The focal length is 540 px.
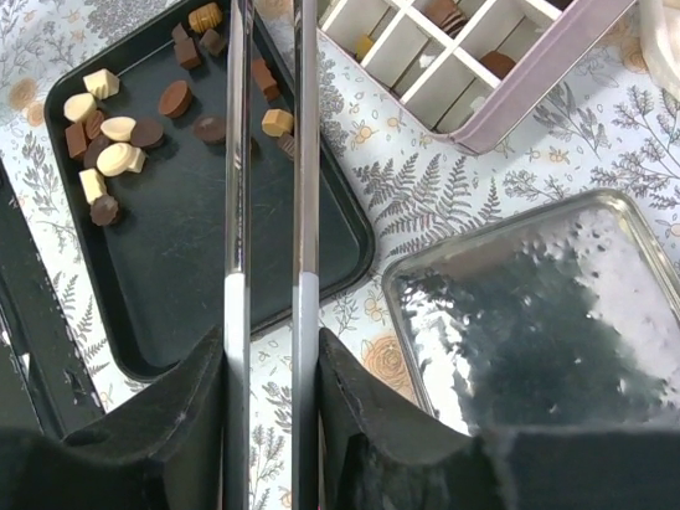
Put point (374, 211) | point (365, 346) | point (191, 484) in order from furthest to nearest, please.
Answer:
point (374, 211), point (365, 346), point (191, 484)

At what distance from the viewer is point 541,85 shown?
353 millimetres

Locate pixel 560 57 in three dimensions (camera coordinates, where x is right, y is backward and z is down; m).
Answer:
(0.130, -0.342, -0.118)

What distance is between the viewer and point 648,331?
15.13 inches

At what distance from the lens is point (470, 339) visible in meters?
0.403

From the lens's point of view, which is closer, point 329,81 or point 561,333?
point 561,333

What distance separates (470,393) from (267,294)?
0.577ft

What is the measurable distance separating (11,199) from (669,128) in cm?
59.7

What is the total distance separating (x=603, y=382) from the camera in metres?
0.380

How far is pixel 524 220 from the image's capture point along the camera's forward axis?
16.58 inches

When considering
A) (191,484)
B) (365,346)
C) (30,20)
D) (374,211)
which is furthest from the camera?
(30,20)

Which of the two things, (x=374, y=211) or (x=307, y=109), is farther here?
(x=374, y=211)

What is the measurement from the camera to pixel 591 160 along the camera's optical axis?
42.7cm

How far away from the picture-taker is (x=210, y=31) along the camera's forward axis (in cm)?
50.8

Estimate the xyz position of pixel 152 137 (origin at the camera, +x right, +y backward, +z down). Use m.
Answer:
(-0.179, -0.494, -0.112)

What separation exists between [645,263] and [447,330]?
0.141m

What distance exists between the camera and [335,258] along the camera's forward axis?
443 millimetres

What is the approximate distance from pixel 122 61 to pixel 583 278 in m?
0.474

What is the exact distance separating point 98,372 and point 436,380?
0.960 feet

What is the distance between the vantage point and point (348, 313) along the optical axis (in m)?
0.430

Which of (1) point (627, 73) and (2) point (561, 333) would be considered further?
(1) point (627, 73)

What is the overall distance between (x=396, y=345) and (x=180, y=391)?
335mm

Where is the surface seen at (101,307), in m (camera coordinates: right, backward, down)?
(-0.209, -0.447, 0.046)
